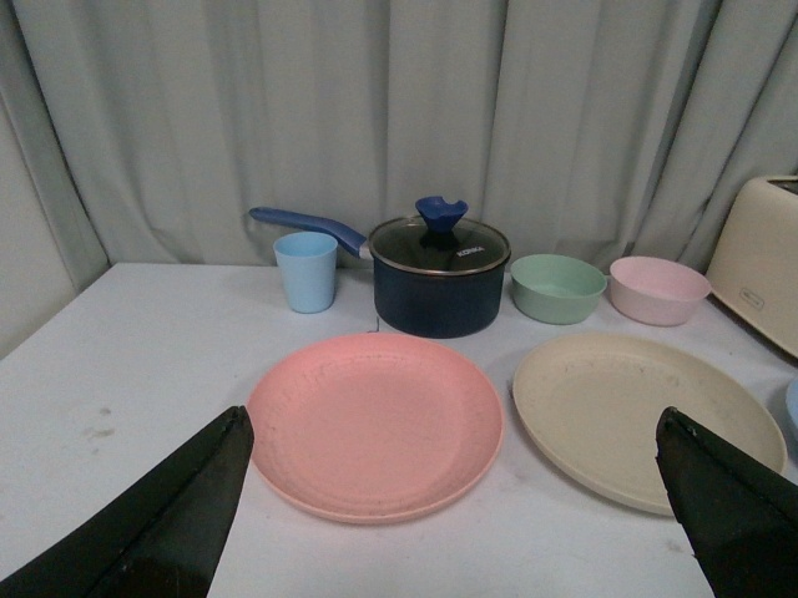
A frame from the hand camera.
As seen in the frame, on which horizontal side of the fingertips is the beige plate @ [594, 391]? Right
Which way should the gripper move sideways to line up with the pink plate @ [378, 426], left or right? Left
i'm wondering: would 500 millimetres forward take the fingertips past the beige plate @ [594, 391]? Yes
